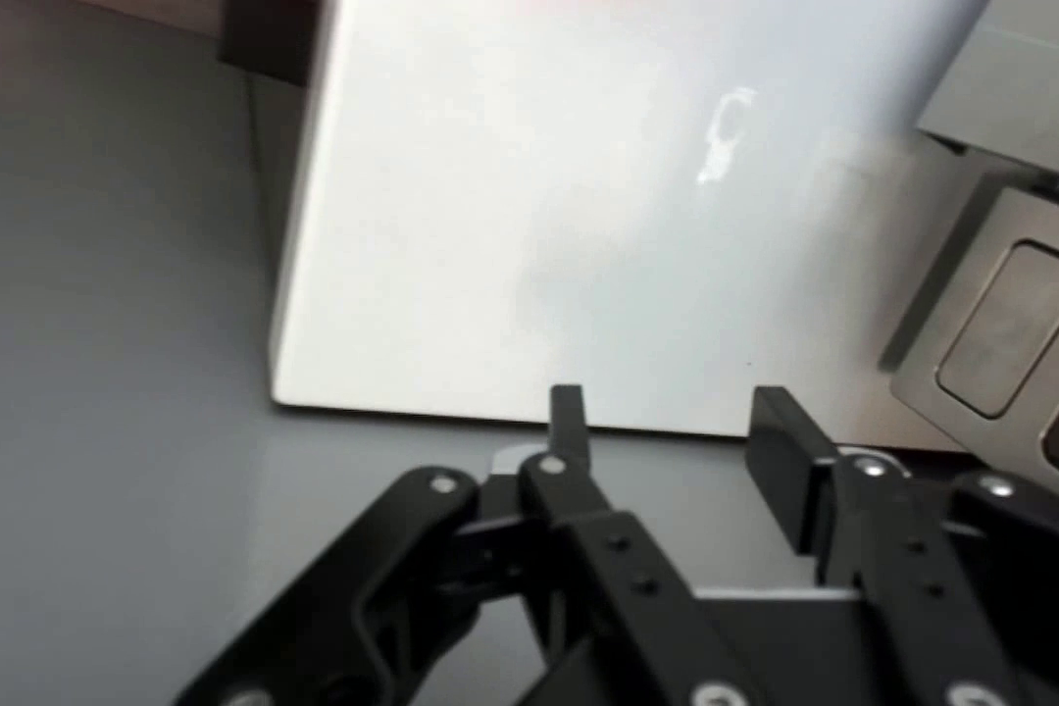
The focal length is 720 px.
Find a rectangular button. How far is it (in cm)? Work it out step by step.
Pixel: (1015, 328)
Opposite edges: (961, 400), (1057, 255)
Apparent size = sqrt((1057 - 961)^2 + (400 - 255)^2) = 174 px
Actual size ≈ 6.4 cm
Depth = focal length * actual size / apparent size = 720 * 6.4 / 174 = 26.5 cm
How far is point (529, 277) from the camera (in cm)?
25.9
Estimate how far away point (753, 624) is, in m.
0.091
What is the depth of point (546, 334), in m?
0.274
